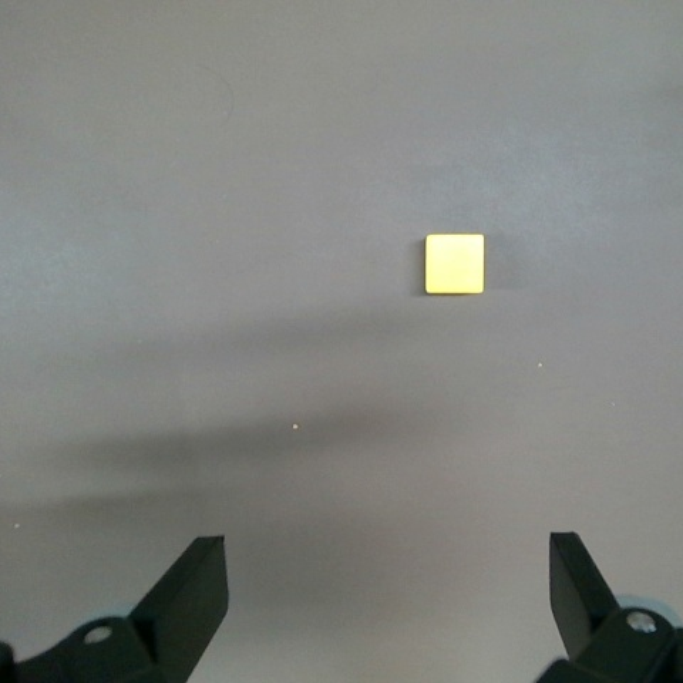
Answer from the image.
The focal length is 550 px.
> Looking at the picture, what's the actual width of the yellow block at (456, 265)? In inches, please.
Something like 2.0 inches.
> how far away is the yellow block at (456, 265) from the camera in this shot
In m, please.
Approximately 0.471 metres.
